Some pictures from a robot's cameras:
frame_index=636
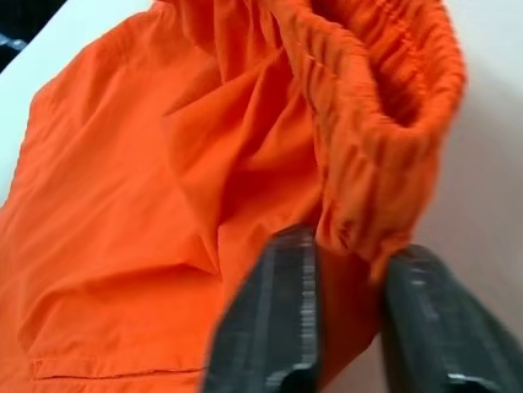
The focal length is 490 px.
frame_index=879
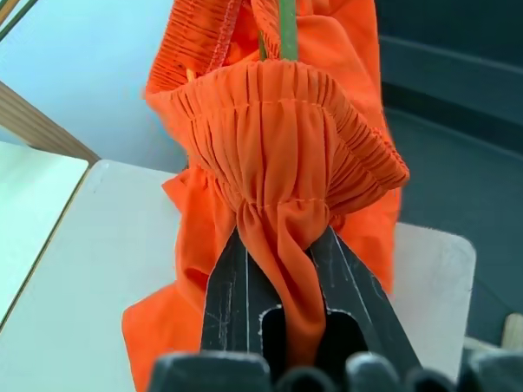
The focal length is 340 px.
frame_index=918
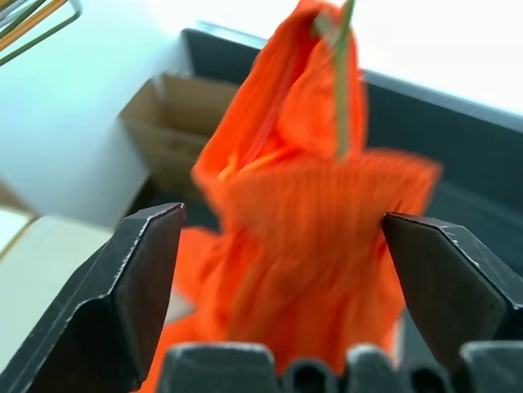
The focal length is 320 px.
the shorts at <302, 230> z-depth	99 mm
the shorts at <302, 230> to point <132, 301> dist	53 mm
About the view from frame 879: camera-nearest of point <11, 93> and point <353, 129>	point <353, 129>
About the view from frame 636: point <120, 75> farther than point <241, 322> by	254 mm
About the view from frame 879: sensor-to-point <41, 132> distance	448 mm
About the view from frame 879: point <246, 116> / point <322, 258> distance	31 mm
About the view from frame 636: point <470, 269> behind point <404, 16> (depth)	21 mm
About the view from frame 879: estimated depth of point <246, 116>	66 mm
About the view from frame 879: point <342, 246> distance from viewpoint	69 mm
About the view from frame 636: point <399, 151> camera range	70 mm
